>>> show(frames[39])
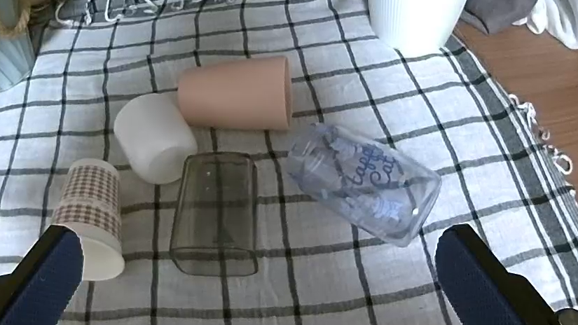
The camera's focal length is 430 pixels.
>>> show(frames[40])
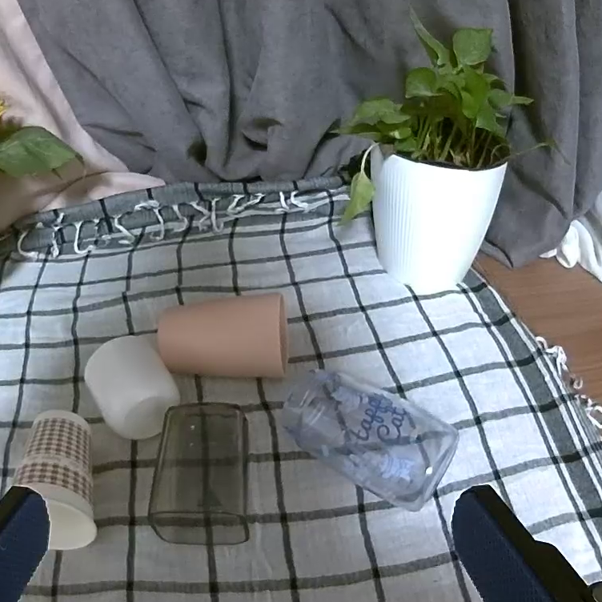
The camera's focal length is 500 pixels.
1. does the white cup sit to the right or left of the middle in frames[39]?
Left.
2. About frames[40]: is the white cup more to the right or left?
Left.
